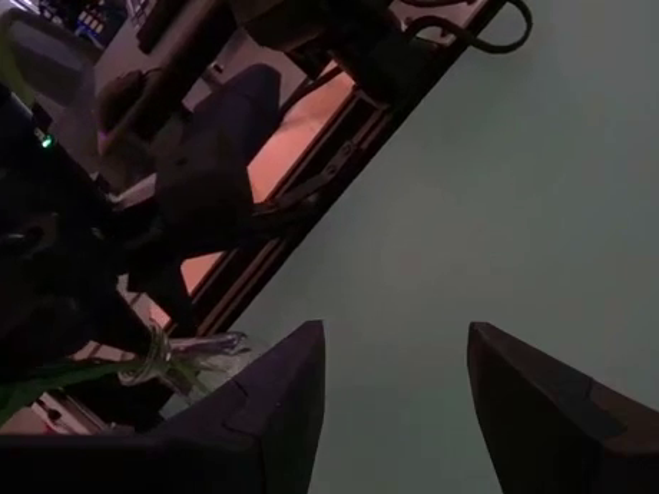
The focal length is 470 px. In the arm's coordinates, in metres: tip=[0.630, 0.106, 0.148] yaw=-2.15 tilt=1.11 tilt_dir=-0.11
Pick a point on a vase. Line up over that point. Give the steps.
Vase: at (188, 357)
Going straight down, the gripper lands at: (605, 435)
Error right in the image ≈ -0.227 m
Error up in the image ≈ 0.069 m
Image right, in the arm's axes = (cos(yaw), sin(yaw)) = (cos(-2.15), sin(-2.15)) = (-0.547, -0.837)
Image up, in the arm's axes = (-sin(yaw), cos(yaw)) = (0.837, -0.547)
Move = error right × image right + error up × image up = -0.227 × (-0.547, -0.837) + 0.069 × (0.837, -0.547) = (0.182, 0.152) m
Goal = tip + move = (0.630, 0.106) + (0.182, 0.152) = (0.812, 0.258) m
Length of the move = √(0.182² + 0.152²) = 0.237 m
Lined up already (within 0.02 m)? 0.237 ≥ 0.02, so no
